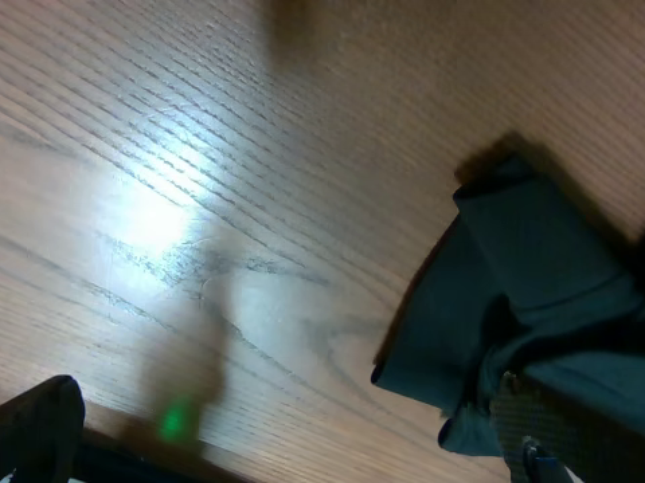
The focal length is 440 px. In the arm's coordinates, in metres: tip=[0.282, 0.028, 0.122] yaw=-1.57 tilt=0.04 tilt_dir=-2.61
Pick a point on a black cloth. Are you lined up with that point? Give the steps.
Black cloth: at (528, 297)
Spot straight below the gripper: (281, 181)
Error right in the image ≈ 0.116 m
Error up in the image ≈ -0.042 m
Image right, in the arm's axes = (cos(yaw), sin(yaw)) = (cos(-1.57), sin(-1.57)) = (0.001, -1.000)
Image up, in the arm's axes = (-sin(yaw), cos(yaw)) = (1.000, 0.001)
Move = error right * image right + error up * image up = 0.116 * (0.001, -1.000) + (-0.042) * (1.000, 0.001) = (-0.042, -0.116) m
Goal = tip + move = (0.282, 0.028) + (-0.042, -0.116) = (0.240, -0.088) m
Length of the move = sqrt((-0.042)^2 + (-0.116)^2) = 0.123 m
Lined up (within 0.02 m)? 0.123 >= 0.02, so no
